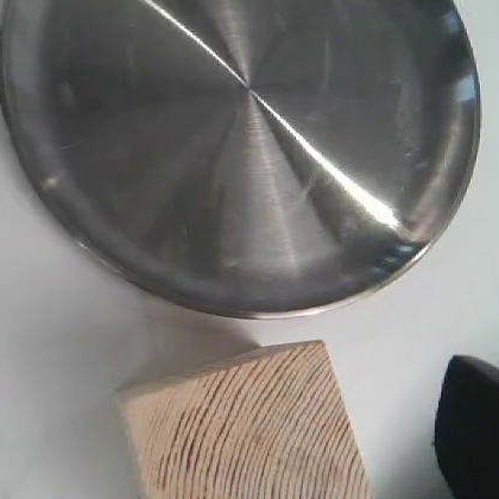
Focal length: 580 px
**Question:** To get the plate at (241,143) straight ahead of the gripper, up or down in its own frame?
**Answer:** Up

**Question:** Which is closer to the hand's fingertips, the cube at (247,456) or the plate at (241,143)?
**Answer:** The cube

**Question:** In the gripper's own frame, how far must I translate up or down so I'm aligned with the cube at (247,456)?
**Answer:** Down 2.6 inches

